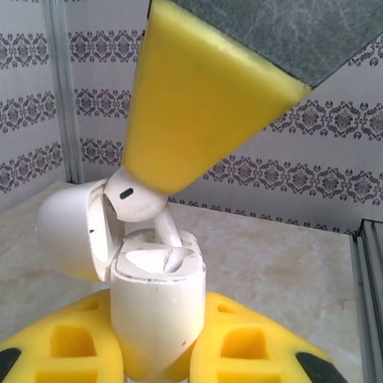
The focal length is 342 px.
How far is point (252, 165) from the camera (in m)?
0.760
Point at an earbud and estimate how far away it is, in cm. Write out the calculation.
Pixel: (135, 197)
Endpoints: (106, 182), (155, 217)
Size in pixels = sqrt((155 - 106)**2 + (217 - 182)**2) = 60 px
Actual size ~ 1.6 cm
Distance = focal length * actual size / size in pixels = 342 * 1.6 / 60 = 9.1 cm
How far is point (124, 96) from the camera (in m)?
0.834
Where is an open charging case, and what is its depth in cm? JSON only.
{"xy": [156, 311], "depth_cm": 7.4}
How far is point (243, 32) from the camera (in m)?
0.062
